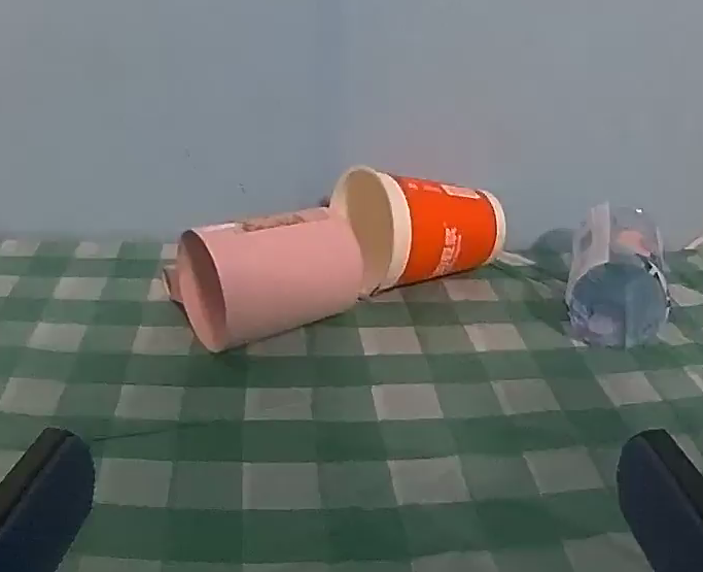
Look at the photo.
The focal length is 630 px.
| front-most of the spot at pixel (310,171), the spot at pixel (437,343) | the spot at pixel (437,343) |
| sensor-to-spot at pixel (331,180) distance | 480 millimetres |
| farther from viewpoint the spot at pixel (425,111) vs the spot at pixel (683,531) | the spot at pixel (425,111) |
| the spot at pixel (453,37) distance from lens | 431 millimetres |
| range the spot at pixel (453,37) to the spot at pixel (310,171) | 148 millimetres |
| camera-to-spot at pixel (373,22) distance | 422 millimetres |
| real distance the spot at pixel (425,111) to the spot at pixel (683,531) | 413 millimetres |
